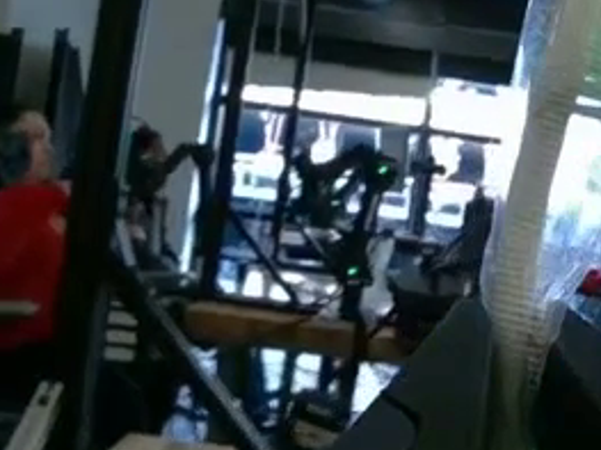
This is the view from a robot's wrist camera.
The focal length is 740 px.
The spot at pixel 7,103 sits 373 centimeters from the camera.
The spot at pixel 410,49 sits 427 centimeters from the camera.
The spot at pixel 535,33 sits 11 centimeters from the camera.
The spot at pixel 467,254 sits 56 centimeters from the camera.
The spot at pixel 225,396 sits 74 centimeters from the camera.
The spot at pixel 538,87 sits 10 centimeters from the camera.
